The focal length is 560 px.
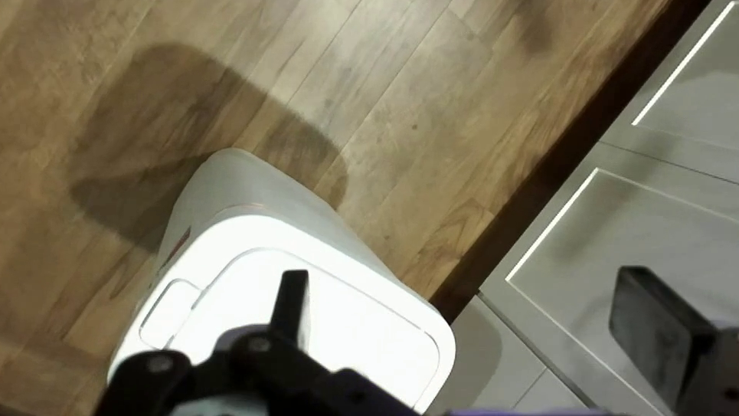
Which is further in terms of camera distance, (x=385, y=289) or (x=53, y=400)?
(x=53, y=400)

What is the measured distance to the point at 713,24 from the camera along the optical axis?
1125 millimetres

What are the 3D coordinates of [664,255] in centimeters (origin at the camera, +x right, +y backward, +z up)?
(46.5, -89.5, -7.6)

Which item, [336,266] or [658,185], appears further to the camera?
[658,185]

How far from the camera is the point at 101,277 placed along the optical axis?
109.7 cm

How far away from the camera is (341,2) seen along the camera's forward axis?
1072 mm

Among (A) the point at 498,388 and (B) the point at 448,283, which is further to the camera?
(B) the point at 448,283

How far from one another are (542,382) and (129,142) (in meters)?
0.849

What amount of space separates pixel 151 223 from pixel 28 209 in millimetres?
213

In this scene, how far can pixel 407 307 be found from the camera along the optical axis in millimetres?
681

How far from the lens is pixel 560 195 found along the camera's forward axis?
1176 millimetres

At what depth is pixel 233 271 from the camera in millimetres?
610

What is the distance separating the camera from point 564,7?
1.193m

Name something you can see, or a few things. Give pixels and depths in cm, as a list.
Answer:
- bin (358,323): 67.0 cm

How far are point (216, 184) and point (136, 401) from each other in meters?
0.754

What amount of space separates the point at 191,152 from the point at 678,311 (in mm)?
1037

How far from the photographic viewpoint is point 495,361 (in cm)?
103.9

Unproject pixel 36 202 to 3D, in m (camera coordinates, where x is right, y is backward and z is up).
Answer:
(-0.614, -1.027, 0.010)
